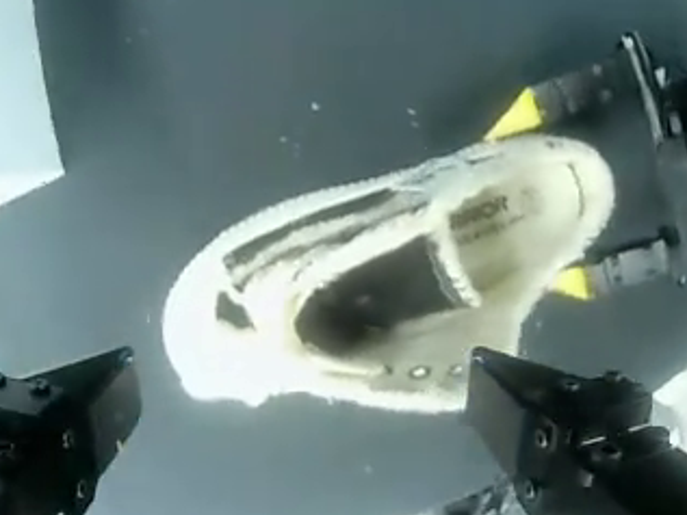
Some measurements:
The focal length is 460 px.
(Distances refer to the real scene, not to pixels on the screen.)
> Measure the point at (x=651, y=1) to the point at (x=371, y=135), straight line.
23.2 cm.
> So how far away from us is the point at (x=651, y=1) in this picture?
23.2 cm.
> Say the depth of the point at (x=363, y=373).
20.0 cm.
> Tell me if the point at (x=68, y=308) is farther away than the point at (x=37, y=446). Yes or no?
Yes.
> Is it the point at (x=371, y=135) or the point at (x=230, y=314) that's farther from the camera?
The point at (x=371, y=135).
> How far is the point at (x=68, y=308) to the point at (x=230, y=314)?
16.7 cm.
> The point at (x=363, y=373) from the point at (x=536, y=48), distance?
21.6 cm.
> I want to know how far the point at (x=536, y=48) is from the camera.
24.6 cm.
